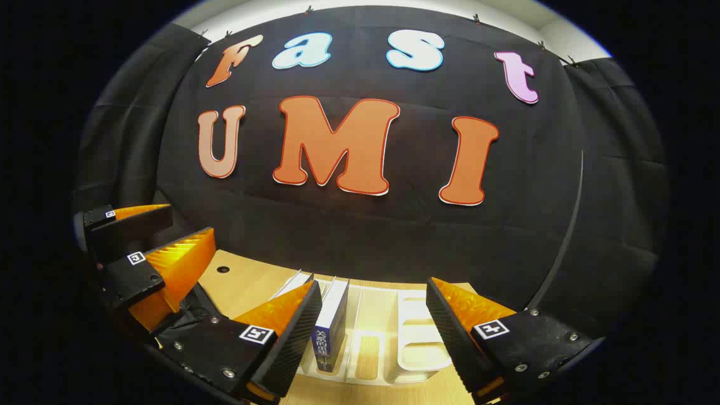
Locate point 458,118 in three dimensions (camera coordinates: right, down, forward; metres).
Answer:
(0.270, -0.266, 0.467)

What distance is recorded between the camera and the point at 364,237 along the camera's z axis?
2.070 ft

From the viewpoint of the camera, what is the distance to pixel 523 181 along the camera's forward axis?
1.638 ft

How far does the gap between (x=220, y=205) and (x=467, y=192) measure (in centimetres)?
88.4

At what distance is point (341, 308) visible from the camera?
30.5 centimetres

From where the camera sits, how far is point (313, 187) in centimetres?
58.8

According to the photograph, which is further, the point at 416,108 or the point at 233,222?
the point at 233,222

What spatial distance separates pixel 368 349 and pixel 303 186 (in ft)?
1.75

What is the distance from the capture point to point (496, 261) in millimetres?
603

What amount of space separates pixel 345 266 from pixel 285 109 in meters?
0.62

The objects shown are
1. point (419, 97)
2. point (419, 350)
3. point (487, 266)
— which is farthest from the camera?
point (487, 266)

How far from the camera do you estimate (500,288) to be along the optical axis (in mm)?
636

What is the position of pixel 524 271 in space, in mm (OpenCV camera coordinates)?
(692, 333, 596)

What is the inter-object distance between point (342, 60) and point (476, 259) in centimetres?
86.7

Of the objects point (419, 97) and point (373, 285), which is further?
point (373, 285)

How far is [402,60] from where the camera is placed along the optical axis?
0.44m

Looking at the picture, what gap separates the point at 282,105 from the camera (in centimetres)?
51.6
